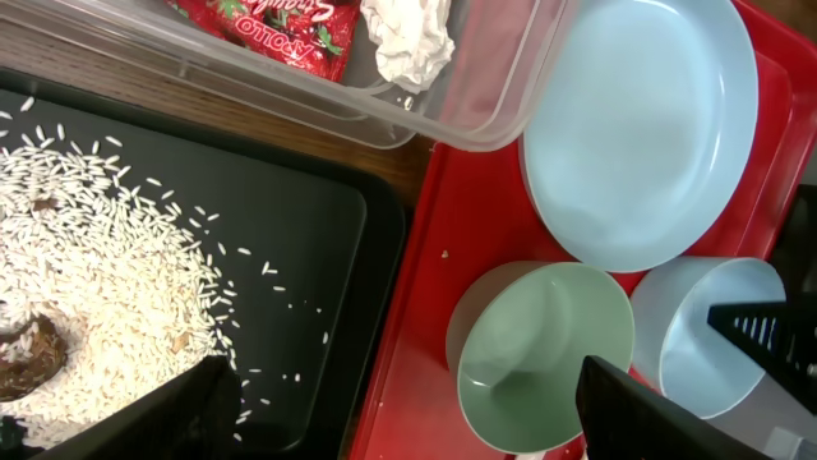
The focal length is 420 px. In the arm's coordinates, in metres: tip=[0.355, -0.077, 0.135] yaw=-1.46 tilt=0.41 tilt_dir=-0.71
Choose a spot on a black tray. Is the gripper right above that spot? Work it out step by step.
Black tray: at (319, 219)
Where the gripper would land: (328, 247)
Offset right in the picture ≈ -0.004 m
Offset up in the picture ≈ 0.016 m
Picture right, in the arm's axes = (cos(yaw), sin(yaw)) = (cos(-1.46), sin(-1.46)) = (0.111, -0.994)
Picture up, in the arm's axes = (-sin(yaw), cos(yaw)) = (0.994, 0.111)
Move = offset right × picture right + offset up × picture up = -0.004 × (0.111, -0.994) + 0.016 × (0.994, 0.111) = (0.015, 0.006) m
Goal = tip + move = (0.355, -0.077) + (0.015, 0.006) = (0.370, -0.071) m
Length of the move = √(0.015² + 0.006²) = 0.016 m
Lined up (within 0.02 m)? 0.016 < 0.02, so yes
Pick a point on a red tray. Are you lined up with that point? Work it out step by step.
Red tray: at (434, 256)
Where the gripper would land: (328, 247)
Offset right in the picture ≈ 0.063 m
Offset up in the picture ≈ -0.009 m
Picture right, in the arm's axes = (cos(yaw), sin(yaw)) = (cos(-1.46), sin(-1.46)) = (0.111, -0.994)
Picture up, in the arm's axes = (-sin(yaw), cos(yaw)) = (0.994, 0.111)
Move = offset right × picture right + offset up × picture up = 0.063 × (0.111, -0.994) + (-0.009) × (0.994, 0.111) = (-0.002, -0.064) m
Goal = tip + move = (0.355, -0.077) + (-0.002, -0.064) = (0.353, -0.141) m
Length of the move = √((-0.002)² + (-0.064)²) = 0.064 m
Lined up (within 0.02 m)? 0.064 ≥ 0.02, so no
